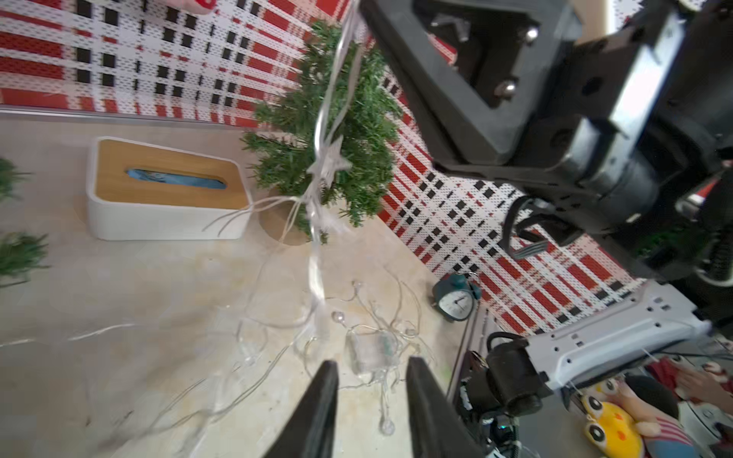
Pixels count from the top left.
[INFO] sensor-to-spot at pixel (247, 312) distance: 356 millimeters
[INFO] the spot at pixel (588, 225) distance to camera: 163 millimeters
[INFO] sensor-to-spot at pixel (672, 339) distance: 316 millimeters
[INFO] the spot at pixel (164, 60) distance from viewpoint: 490 millimeters
